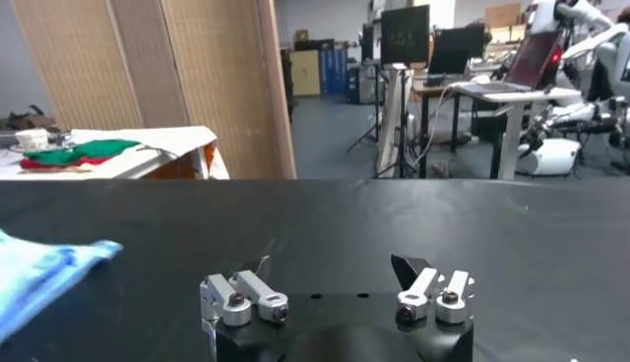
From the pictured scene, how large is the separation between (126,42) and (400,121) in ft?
6.189

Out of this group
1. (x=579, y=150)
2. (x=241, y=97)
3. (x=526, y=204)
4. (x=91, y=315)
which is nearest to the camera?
(x=91, y=315)

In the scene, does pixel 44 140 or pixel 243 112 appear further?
pixel 243 112

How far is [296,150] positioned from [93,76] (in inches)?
85.99

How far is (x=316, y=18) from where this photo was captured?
656.6cm

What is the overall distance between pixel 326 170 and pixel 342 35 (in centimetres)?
456.6

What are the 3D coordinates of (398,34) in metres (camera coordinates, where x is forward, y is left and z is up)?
(2.020, -0.508, 0.950)

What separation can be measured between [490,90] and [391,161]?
3.792 ft

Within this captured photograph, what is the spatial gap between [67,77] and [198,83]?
0.882 meters

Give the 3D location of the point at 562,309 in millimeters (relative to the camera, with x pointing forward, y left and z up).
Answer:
(306, -234, -117)

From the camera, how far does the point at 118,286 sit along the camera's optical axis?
39.4cm

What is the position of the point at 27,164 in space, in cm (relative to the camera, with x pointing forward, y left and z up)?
(86.8, 78.4, 5.9)

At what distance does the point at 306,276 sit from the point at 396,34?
2.024m

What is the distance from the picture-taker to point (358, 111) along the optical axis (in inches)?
216.10

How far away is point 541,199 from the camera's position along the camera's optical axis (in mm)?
504

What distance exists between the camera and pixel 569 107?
1.664 meters

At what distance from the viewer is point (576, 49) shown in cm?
197.2

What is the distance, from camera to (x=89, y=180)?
0.770 metres

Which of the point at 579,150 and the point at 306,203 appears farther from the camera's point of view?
the point at 579,150

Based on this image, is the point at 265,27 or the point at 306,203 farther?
the point at 265,27

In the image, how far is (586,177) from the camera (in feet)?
7.974

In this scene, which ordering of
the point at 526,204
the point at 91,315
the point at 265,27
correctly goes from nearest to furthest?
the point at 91,315 < the point at 526,204 < the point at 265,27

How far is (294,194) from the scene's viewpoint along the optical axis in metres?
0.597
